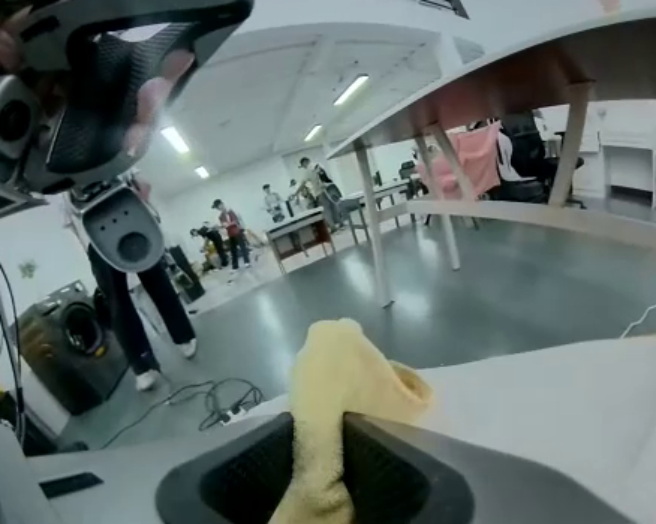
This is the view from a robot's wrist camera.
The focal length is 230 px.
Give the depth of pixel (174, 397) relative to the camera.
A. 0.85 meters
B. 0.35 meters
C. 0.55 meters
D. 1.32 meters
A
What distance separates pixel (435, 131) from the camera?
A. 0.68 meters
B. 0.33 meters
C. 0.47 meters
A
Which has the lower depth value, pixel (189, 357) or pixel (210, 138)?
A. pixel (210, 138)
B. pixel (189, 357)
B
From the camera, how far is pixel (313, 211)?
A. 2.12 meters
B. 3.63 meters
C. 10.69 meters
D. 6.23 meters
A
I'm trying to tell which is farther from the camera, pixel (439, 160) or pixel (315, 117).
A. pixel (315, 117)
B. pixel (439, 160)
A
